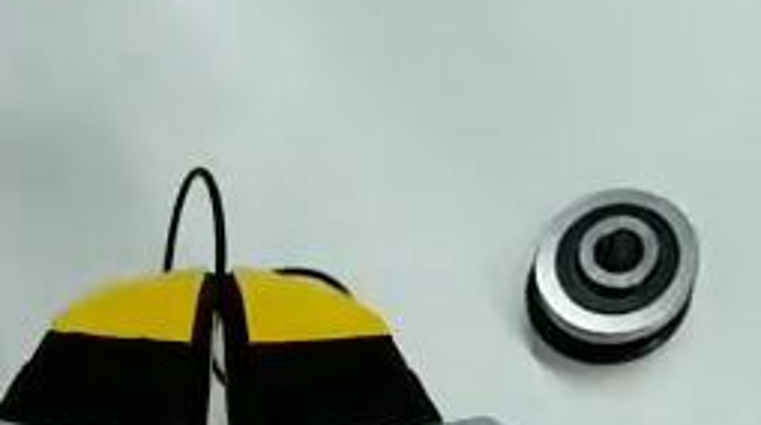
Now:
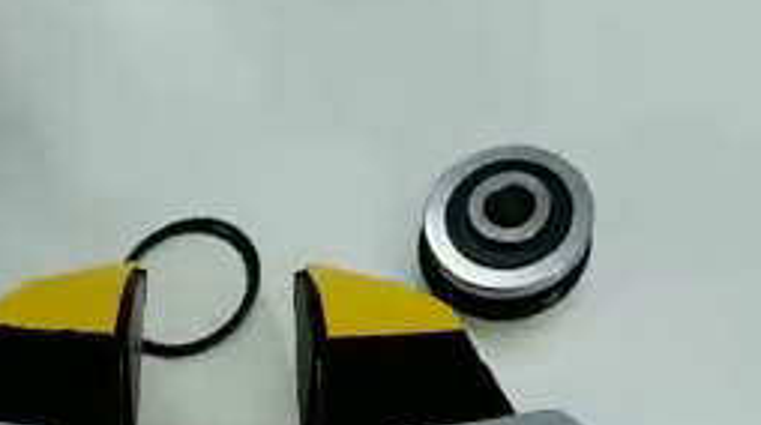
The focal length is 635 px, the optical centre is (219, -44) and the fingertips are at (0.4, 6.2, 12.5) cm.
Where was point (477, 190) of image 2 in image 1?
[588, 234]
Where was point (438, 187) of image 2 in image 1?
[548, 231]
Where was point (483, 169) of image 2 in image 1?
[593, 213]
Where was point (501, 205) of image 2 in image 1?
[611, 249]
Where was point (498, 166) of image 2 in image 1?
[608, 210]
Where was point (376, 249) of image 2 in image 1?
[477, 293]
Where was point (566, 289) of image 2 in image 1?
[669, 333]
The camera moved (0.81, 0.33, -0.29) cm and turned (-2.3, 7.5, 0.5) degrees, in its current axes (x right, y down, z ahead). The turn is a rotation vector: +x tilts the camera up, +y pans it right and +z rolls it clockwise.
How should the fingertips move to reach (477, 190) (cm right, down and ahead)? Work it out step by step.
Same point in image 1: (588, 234)
Lens distortion: too large to triangulate
Depth by eye ≈ 13.6 cm
Right of the camera ≈ 6.2 cm
Down from the camera ≈ 5.6 cm
Offset = (right, down, depth) − fingertips = (6.2, 5.6, 13.6) − (0.4, 6.2, 12.5) = (5.8, -0.6, 1.1) cm
If I closed now, would that point be between the fingertips? no
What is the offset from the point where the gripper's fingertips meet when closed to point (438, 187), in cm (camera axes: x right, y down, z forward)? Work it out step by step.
Same point in image 1: (548, 231)
Lens distortion: too large to triangulate
Depth by eye ≈ 14.4 cm
Right of the camera ≈ 5.5 cm
Down from the camera ≈ 5.8 cm
Offset = (right, down, depth) − fingertips = (5.5, 5.8, 14.4) − (0.4, 6.2, 12.5) = (5.1, -0.4, 1.9) cm
If I closed now, would that point be between the fingertips? no
